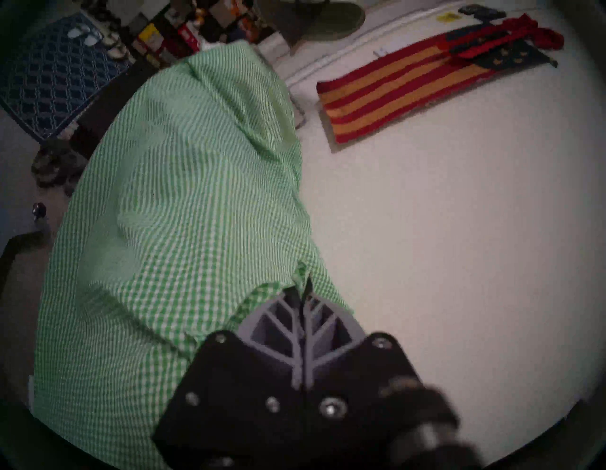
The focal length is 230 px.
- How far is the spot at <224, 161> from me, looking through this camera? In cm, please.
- about 25 cm
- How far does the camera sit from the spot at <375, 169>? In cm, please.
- about 55 cm
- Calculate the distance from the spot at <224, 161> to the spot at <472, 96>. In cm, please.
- about 64 cm
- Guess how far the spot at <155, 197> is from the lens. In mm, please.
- about 215 mm
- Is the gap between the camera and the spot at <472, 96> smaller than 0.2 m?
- nope
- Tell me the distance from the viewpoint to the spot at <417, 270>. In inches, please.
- about 16 in
